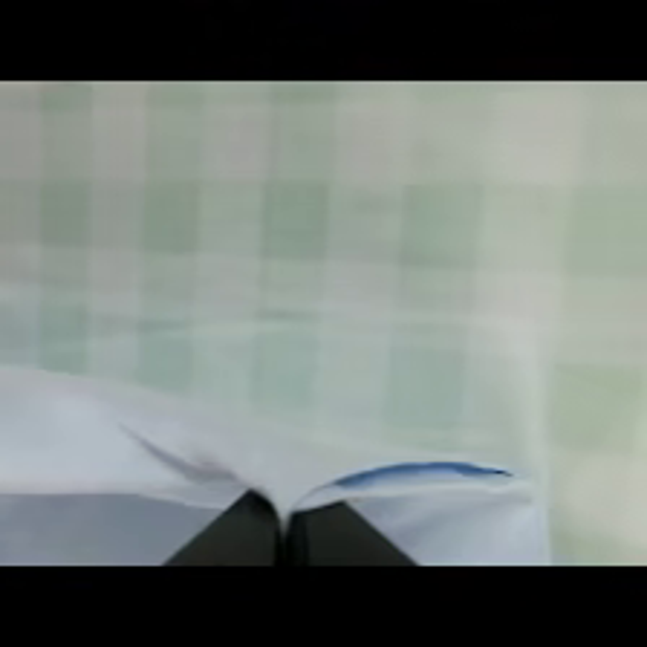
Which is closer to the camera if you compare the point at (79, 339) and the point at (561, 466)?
the point at (561, 466)
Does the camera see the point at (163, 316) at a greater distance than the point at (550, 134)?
yes
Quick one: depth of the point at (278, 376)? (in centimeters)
36.7 centimeters
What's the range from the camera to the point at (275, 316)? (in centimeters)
36.6 centimeters
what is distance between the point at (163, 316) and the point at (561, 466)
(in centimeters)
23.2 centimeters
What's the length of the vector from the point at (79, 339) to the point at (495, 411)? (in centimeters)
25.8 centimeters
